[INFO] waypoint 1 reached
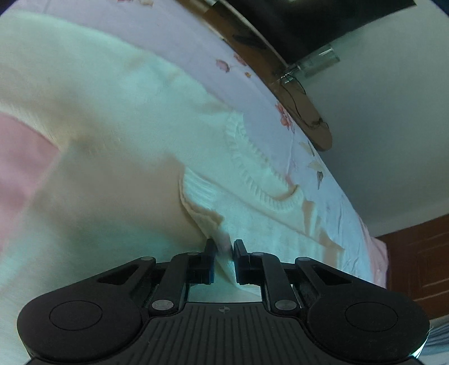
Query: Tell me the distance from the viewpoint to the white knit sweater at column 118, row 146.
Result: approx. 5.2 in
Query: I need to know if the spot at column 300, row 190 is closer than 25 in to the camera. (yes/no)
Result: yes
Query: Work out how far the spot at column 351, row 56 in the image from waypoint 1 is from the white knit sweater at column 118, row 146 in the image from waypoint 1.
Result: approx. 44.4 in
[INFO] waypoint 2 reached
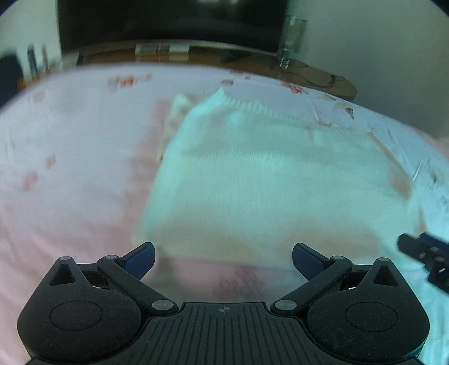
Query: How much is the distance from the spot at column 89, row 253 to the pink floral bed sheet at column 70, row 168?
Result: approx. 4.9 in
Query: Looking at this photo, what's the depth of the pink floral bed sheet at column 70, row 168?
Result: approx. 8.2 in
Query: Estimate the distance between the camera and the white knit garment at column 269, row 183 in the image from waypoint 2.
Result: approx. 8.9 in
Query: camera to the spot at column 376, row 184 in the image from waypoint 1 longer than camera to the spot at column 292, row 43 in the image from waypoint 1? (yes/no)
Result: yes
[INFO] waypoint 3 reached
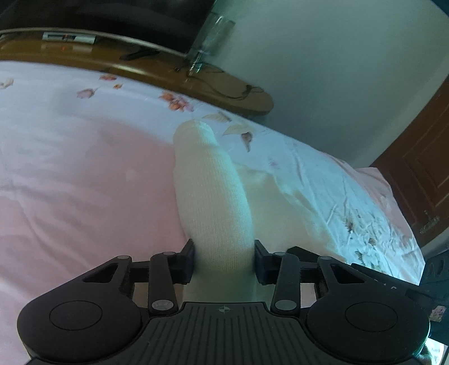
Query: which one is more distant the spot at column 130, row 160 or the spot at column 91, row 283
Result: the spot at column 130, row 160
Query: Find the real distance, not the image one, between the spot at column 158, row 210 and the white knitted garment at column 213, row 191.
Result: approx. 3.2 in
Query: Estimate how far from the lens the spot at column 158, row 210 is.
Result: approx. 8.1 in
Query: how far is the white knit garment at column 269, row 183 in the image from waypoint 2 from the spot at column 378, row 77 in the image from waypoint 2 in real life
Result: approx. 52.4 in
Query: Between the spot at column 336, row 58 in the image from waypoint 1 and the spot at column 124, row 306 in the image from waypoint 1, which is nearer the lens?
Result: the spot at column 124, row 306 in the image from waypoint 1
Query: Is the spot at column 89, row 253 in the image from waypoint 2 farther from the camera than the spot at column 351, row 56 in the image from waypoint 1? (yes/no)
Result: no
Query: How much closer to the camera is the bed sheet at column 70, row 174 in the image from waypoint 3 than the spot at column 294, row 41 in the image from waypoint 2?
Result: 24.6 in
